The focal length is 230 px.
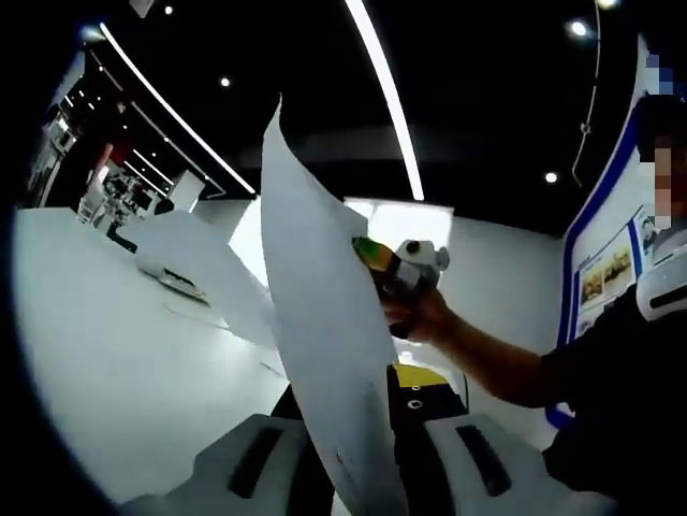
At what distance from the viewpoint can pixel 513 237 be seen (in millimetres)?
2347

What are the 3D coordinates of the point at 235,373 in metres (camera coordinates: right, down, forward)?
(-0.178, 0.162, 0.254)

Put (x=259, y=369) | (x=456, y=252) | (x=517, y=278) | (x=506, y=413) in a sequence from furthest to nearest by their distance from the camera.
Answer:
1. (x=456, y=252)
2. (x=517, y=278)
3. (x=506, y=413)
4. (x=259, y=369)

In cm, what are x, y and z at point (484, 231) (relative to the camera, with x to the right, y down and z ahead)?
(153.9, -33.5, 252.7)

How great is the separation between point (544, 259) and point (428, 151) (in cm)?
192.4

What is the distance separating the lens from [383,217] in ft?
10.197

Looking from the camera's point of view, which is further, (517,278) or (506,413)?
(517,278)

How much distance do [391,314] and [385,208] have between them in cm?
299.7

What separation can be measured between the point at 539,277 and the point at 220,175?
6.219 metres

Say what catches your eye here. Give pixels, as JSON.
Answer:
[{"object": "white table", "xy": [107, 366]}]

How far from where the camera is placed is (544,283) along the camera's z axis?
1969 millimetres

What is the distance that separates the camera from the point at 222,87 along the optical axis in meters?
2.040

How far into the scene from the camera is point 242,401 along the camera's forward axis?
18.8 centimetres

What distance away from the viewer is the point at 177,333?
0.849 feet

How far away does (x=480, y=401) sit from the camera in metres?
1.759

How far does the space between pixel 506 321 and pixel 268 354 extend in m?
2.417

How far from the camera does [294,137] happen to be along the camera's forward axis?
279.9 cm

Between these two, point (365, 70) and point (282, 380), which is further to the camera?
point (365, 70)
